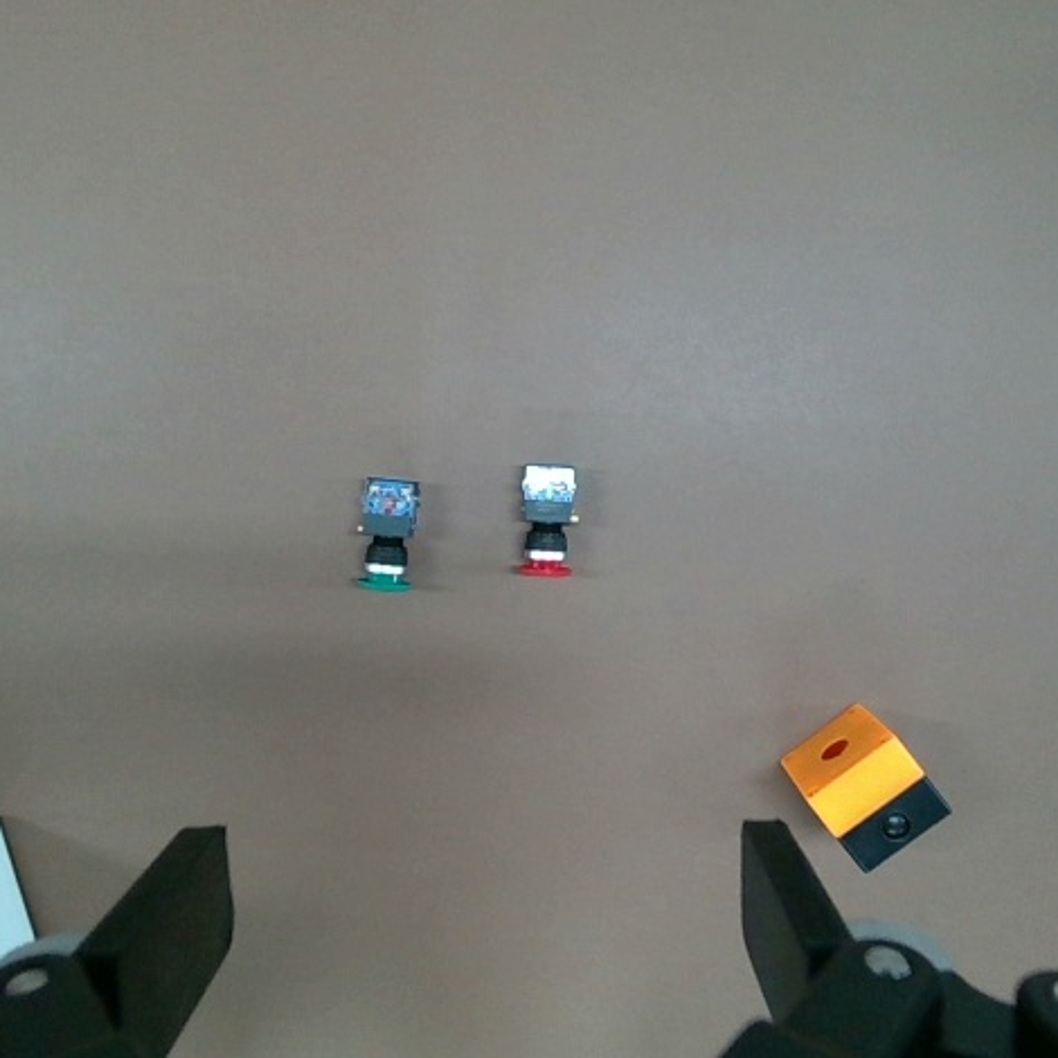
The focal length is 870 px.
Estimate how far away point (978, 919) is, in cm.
64.7
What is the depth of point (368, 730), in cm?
64.5
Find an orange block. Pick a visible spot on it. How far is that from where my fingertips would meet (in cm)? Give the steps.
Where the fingertips would meet: at (485, 838), depth ≈ 16.4 cm
Orange block: at (849, 766), depth ≈ 56.7 cm
Ahead = object depth − fingertip depth = 56.7 − 16.4 = 40.3 cm
Right of the fingertips ≈ 21.1 cm
Down from the fingertips ≈ 10.0 cm
Total distance = √(ahead² + right² + down²) = √(40.3² + 21.1² + 10.0²) = 46.6 cm
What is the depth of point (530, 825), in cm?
64.9
